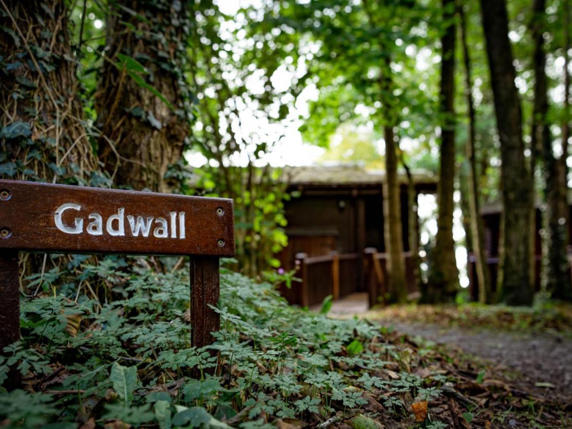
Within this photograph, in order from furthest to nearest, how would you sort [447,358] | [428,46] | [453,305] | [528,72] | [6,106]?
1. [528,72]
2. [428,46]
3. [453,305]
4. [447,358]
5. [6,106]

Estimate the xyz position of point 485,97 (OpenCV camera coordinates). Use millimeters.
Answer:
(9947, -5810, 22704)

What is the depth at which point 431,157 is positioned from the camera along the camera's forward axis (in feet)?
84.7

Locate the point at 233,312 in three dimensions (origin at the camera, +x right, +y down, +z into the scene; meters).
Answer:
(-0.33, 0.62, 2.90)

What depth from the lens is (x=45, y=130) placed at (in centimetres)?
303

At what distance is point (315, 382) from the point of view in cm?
226

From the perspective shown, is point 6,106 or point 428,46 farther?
point 428,46

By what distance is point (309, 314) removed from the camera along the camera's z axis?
11.8 feet

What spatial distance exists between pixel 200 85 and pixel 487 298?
9.07 meters

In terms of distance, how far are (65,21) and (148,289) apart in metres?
2.01

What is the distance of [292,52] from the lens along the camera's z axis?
22.0 feet

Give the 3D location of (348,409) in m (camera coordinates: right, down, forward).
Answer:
(0.32, 0.97, 2.29)

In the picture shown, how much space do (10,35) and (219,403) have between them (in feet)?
8.73

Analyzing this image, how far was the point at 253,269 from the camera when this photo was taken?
633 centimetres

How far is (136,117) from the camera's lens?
379cm

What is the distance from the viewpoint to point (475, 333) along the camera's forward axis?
7.01 metres

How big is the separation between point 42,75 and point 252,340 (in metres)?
2.23

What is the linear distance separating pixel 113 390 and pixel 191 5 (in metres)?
4.27

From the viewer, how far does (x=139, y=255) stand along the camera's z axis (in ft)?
6.65

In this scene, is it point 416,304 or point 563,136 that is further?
point 563,136

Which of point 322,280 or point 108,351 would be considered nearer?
point 108,351

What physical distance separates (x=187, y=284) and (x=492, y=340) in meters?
5.18

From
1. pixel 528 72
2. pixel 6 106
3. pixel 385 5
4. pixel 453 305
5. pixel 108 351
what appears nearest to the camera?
pixel 108 351
